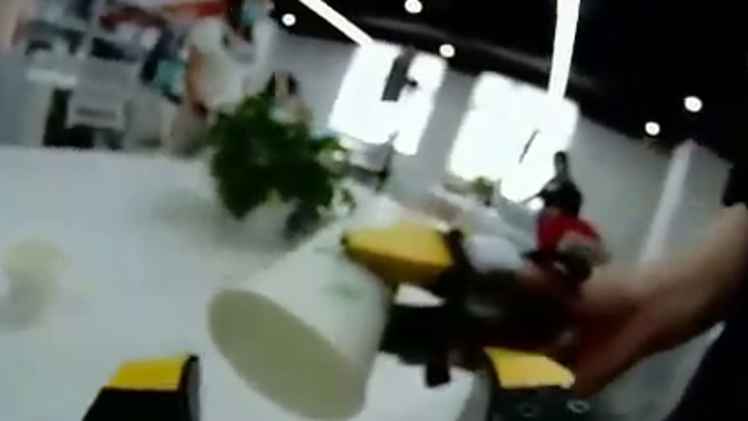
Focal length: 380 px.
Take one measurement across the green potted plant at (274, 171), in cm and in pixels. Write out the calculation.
Actual size ~ 32.9 cm
Opposite edges: (210, 132), (336, 209)
Apparent size = sqrt((336 - 210)**2 + (209 - 132)**2) = 148 px
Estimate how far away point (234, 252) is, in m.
0.759
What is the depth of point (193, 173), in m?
1.204
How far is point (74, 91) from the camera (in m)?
2.246
